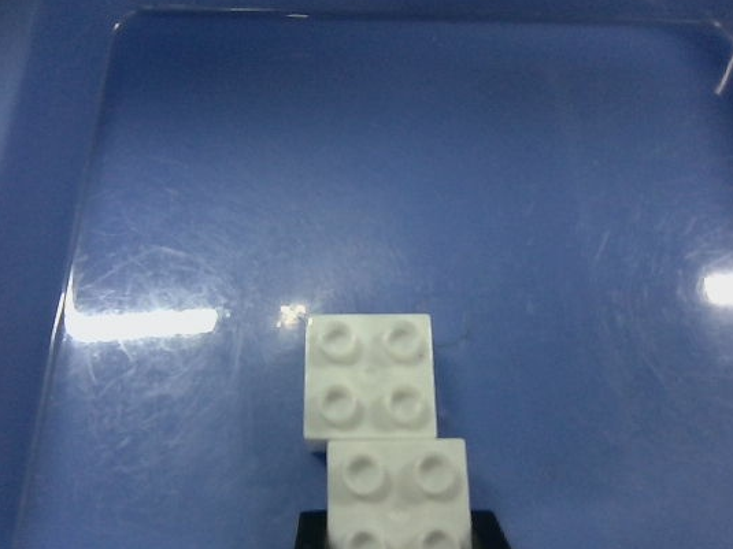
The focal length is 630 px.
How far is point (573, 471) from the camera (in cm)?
16.7
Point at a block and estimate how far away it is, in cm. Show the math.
Position in the image: (399, 516)
Edge pixels: (327, 515), (468, 512)
Apparent span = sqrt((468 - 327)^2 + (515 - 512)^2) = 141 px
Actual span: about 3.2 cm
Distance from the camera = focal length * actual span / apparent span = 630 * 3.2 / 141 = 14.3 cm
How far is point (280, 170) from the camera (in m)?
0.200
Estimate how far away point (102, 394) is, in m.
0.173
